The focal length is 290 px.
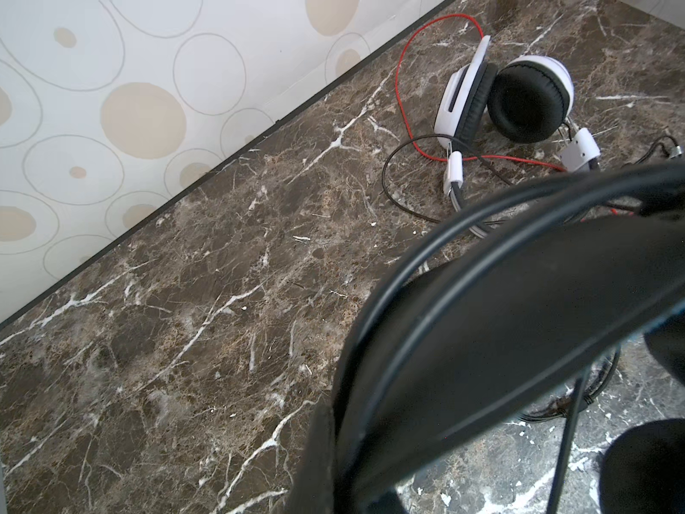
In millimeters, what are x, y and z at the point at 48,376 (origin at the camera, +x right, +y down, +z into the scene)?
(-413, 157, 402)

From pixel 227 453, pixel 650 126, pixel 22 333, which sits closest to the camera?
pixel 227 453

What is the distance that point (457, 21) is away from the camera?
50.8 cm

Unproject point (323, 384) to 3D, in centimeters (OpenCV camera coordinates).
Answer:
(-2.2, 14.1, 34.0)

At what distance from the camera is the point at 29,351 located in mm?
420

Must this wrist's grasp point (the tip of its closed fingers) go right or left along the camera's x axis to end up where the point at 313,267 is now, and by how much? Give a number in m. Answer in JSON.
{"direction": "left", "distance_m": 0.039}

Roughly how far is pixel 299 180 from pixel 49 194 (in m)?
0.341

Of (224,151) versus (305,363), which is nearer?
(305,363)

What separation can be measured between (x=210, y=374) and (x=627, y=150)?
0.606 meters

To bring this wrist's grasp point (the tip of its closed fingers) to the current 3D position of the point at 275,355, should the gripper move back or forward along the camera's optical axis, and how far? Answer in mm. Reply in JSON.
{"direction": "forward", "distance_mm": 266}

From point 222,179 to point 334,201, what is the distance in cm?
19.5

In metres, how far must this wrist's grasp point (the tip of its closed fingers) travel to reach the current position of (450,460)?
0.272

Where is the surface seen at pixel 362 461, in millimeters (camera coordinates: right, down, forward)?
(4, 41, 62)

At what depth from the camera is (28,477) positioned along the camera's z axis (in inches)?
14.12

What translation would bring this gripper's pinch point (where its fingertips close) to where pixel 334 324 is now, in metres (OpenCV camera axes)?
(-0.009, 0.028, 0.267)

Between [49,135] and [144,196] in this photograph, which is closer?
[49,135]

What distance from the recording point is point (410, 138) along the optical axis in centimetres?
44.0

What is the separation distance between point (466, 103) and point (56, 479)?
0.656m

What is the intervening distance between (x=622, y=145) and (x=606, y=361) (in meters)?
0.269

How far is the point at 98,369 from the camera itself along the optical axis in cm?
39.3

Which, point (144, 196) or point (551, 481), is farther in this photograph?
point (144, 196)

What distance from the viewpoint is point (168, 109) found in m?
0.412

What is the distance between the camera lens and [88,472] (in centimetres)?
34.9

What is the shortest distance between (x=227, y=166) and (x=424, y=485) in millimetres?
489

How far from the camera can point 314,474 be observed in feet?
0.208

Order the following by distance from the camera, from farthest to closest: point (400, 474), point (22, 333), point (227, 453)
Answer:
point (22, 333)
point (227, 453)
point (400, 474)

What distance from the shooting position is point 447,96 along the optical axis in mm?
354
